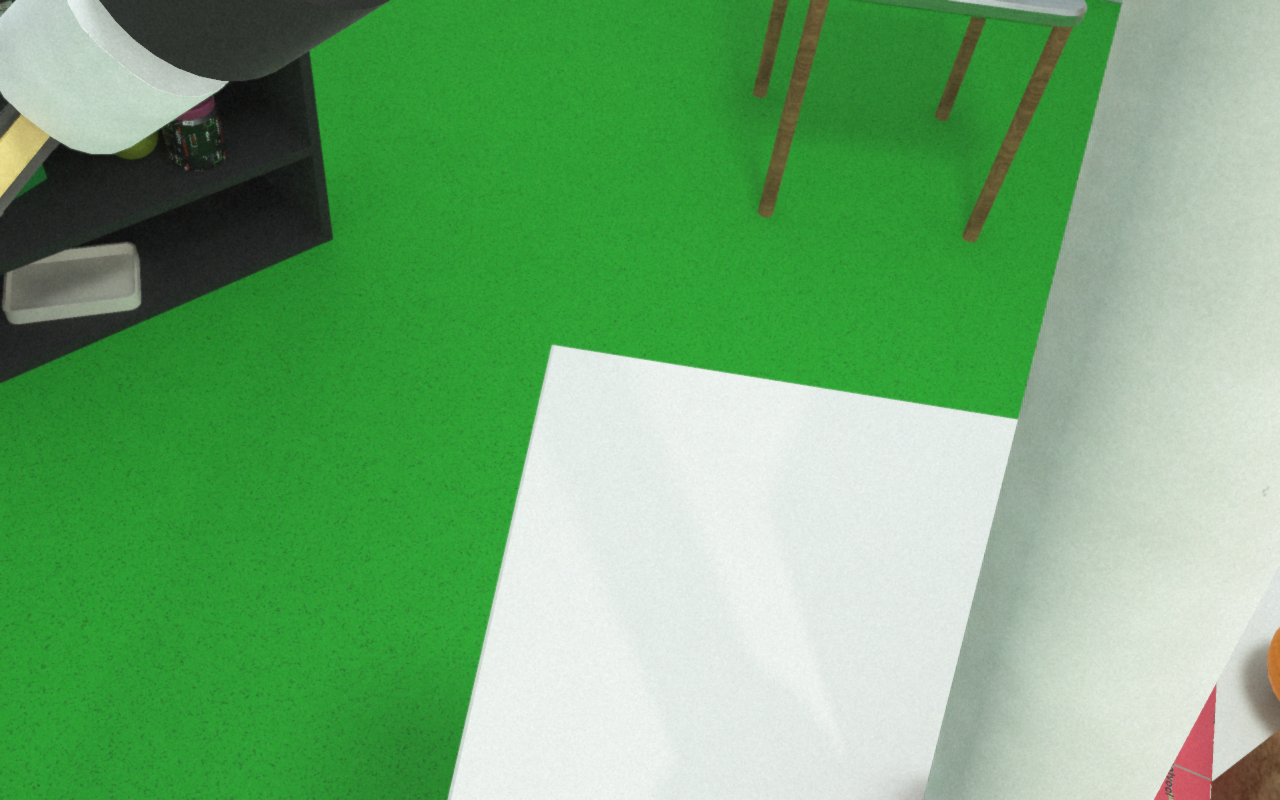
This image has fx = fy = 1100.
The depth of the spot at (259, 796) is 1.21 m.
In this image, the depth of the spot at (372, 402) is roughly 1.60 m.
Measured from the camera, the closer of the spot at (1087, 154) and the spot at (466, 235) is the spot at (1087, 154).
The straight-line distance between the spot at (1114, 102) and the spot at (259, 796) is 1.27 m.
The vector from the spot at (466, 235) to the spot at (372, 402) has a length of 0.40 m.
